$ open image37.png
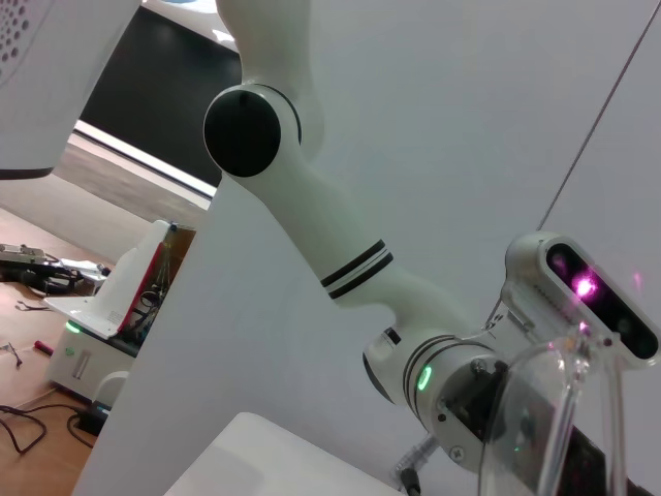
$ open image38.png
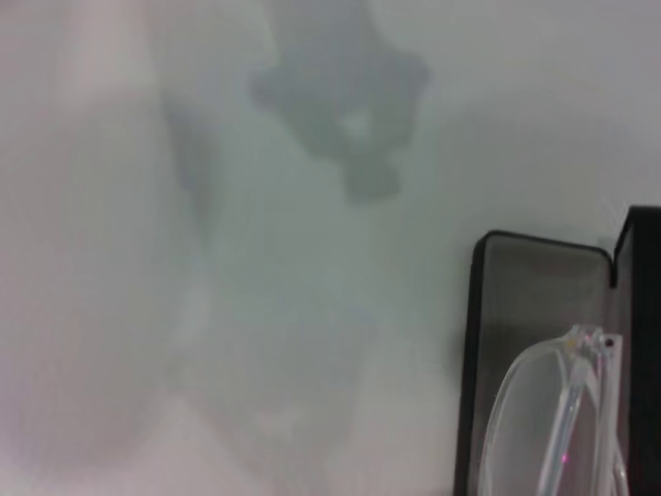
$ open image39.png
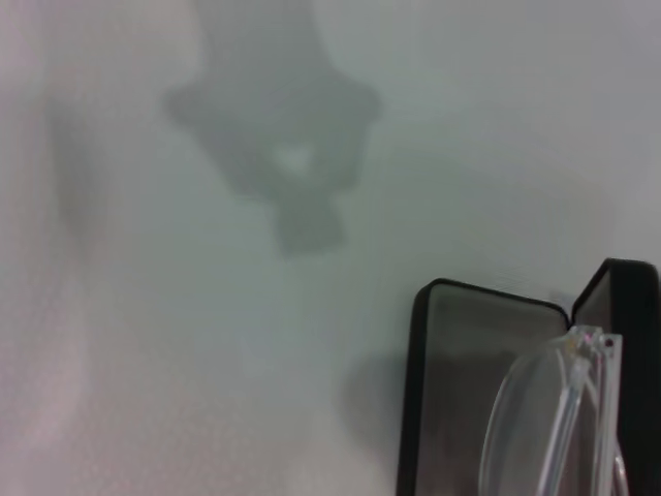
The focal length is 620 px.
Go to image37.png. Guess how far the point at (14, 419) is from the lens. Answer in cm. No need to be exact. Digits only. 174
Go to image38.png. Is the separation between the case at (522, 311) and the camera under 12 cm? no
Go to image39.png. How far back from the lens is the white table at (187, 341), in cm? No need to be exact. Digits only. 22
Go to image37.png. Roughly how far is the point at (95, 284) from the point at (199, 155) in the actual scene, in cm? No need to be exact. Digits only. 123
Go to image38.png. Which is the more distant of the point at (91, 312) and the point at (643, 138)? point at (643, 138)
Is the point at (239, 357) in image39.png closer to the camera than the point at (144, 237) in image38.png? yes
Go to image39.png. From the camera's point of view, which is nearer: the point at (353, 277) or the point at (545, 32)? point at (353, 277)
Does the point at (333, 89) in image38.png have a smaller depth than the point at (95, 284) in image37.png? yes
